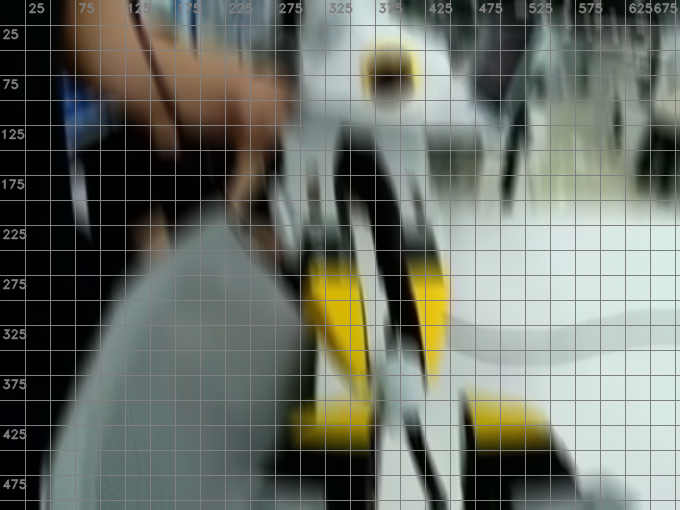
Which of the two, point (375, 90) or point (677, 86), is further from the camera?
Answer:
point (677, 86)
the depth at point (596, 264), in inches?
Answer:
around 19.0 inches
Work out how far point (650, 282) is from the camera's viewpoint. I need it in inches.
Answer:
around 16.8 inches
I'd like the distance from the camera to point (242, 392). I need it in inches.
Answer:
around 12.4 inches
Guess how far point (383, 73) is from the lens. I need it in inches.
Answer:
around 5.7 inches
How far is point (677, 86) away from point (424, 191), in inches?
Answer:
around 147.8 inches
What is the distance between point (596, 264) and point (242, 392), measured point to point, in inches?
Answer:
around 21.8 inches
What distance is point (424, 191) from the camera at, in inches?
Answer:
around 7.2 inches
